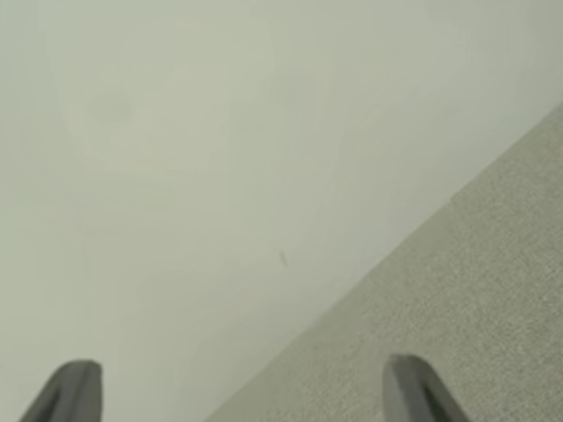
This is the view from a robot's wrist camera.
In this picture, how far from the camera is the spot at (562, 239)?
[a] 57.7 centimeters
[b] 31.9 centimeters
b
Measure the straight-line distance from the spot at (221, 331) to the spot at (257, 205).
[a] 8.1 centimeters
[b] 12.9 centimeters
b
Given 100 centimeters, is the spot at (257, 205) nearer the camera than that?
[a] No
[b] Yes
b
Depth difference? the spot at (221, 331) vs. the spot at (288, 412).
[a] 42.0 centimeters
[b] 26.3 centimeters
b
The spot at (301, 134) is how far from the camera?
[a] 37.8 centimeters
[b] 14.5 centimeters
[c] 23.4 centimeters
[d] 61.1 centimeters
d
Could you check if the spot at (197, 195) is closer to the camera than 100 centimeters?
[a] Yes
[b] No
a
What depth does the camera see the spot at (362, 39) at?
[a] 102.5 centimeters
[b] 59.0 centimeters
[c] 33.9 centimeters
b
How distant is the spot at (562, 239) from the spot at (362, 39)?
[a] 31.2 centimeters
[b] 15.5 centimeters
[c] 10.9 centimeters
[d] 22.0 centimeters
a
